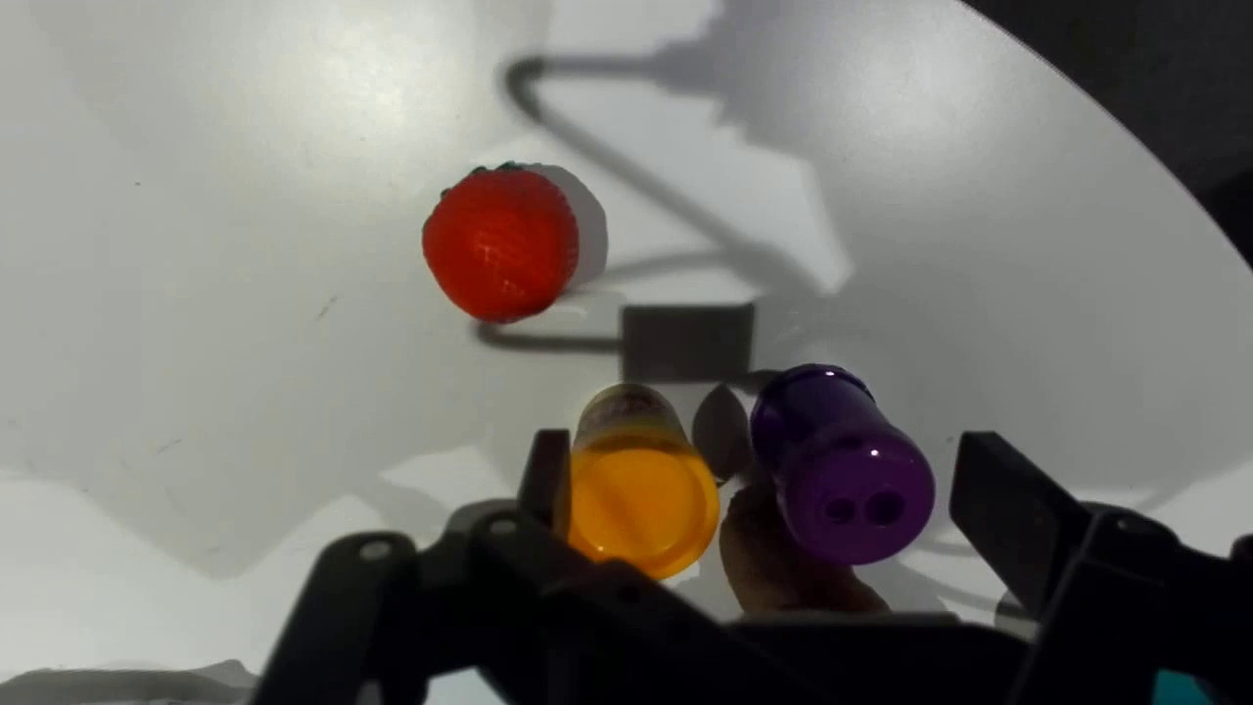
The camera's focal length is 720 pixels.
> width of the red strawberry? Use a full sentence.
The width across the red strawberry works out to 4.6 centimetres.
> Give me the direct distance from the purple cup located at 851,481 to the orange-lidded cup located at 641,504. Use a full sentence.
From the purple cup located at 851,481 to the orange-lidded cup located at 641,504 it is 6.2 centimetres.
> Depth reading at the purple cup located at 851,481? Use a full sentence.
The z-distance from the camera to the purple cup located at 851,481 is 21.1 centimetres.
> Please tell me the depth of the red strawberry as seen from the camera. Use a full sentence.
The camera's distance to the red strawberry comes out to 19.7 centimetres.
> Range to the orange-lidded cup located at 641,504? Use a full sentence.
The range from the camera to the orange-lidded cup located at 641,504 is 21.1 centimetres.
